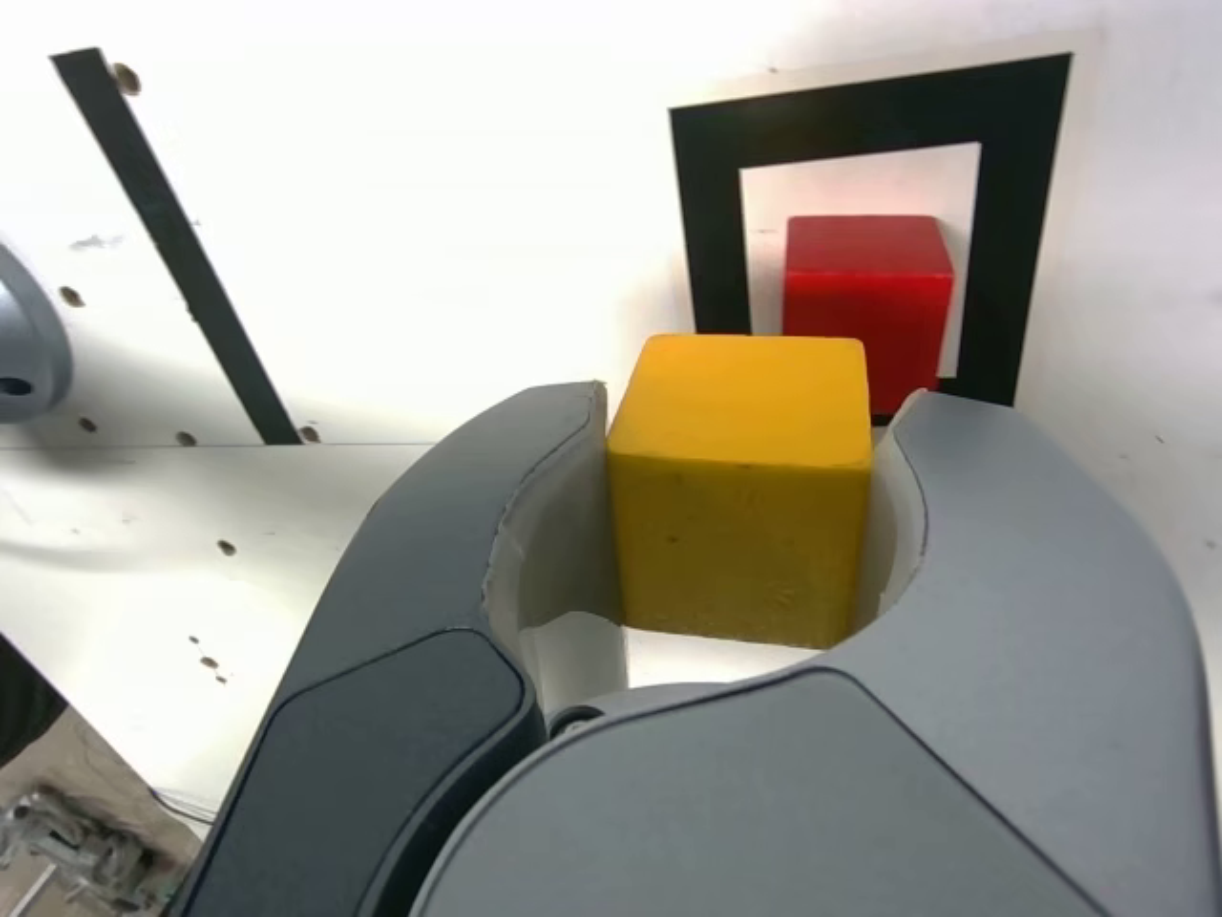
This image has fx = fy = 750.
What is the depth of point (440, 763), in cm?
6.3
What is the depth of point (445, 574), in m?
0.082
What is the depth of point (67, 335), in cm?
30.3
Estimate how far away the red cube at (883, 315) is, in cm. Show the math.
True size: about 3.8 cm
Edges: (783, 315), (946, 315)
Size in the image = 946 - 783 = 163 px
Depth = focal length * true size / size in the image = 750 * 3.8 / 163 = 17.5 cm
